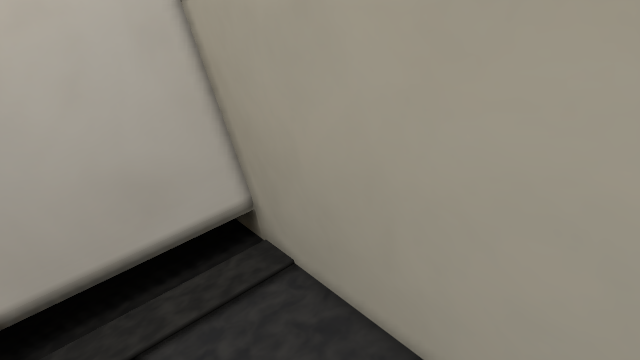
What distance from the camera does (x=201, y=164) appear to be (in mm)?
817

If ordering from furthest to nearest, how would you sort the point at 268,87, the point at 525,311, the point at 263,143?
the point at 263,143 → the point at 268,87 → the point at 525,311

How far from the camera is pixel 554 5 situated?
19.8 cm

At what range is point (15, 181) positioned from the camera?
64.4 cm

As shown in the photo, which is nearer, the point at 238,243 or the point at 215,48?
the point at 215,48

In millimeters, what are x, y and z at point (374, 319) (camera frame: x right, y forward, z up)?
(90, 573, -231)

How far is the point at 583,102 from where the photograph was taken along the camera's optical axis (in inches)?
8.08

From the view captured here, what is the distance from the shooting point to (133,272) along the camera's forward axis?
102.5 cm

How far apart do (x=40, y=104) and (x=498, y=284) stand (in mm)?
797

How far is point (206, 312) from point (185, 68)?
529mm

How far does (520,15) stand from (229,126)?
2.261 ft

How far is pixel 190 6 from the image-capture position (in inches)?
27.82

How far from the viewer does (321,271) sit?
0.69 meters

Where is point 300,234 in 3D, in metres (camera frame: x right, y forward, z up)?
(-0.040, 0.706, -0.111)

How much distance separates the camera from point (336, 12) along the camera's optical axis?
352 mm

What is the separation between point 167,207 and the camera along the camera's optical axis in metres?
0.79

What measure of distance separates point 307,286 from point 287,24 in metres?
0.52

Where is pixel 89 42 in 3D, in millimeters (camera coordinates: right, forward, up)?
(-447, 671, 267)

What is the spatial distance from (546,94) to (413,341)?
0.40 meters

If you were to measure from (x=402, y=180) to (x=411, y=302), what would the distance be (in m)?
0.18

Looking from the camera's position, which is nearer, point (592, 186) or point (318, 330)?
point (592, 186)

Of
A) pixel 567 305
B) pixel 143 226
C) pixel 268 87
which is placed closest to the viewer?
pixel 567 305

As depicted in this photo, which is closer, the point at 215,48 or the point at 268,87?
the point at 268,87
